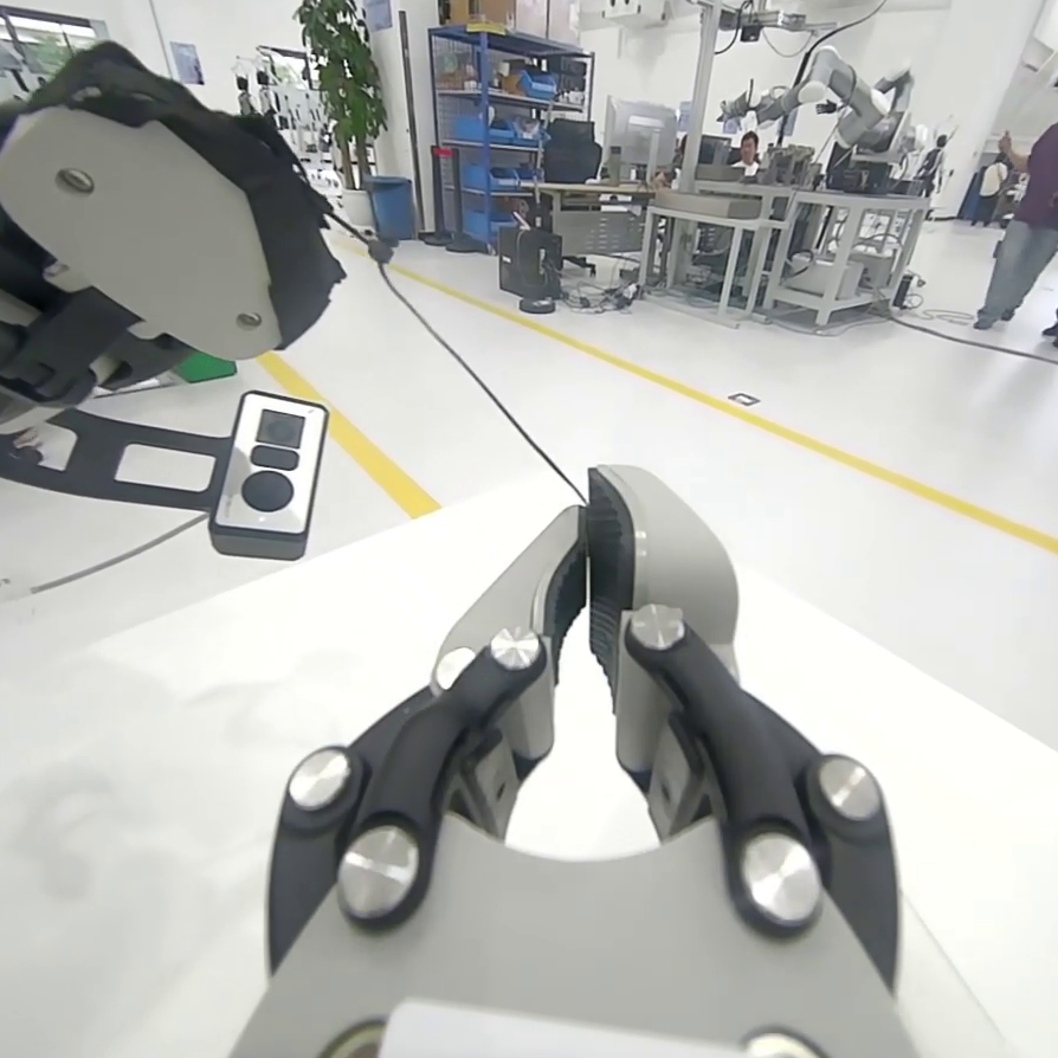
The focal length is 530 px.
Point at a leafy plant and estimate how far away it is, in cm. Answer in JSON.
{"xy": [335, 34], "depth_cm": 417.9}
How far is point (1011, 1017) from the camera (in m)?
0.227
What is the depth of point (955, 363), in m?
3.132
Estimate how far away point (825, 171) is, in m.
3.491
